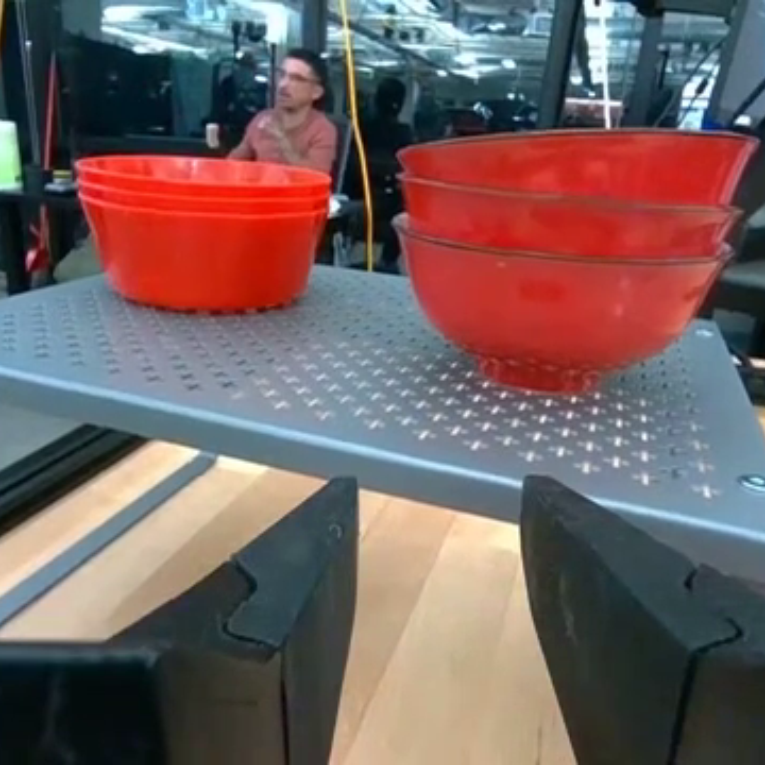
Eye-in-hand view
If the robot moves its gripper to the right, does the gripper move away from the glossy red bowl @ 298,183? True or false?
true

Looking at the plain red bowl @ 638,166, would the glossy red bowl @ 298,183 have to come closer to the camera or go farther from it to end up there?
closer

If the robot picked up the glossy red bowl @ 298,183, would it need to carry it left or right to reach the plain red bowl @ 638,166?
right

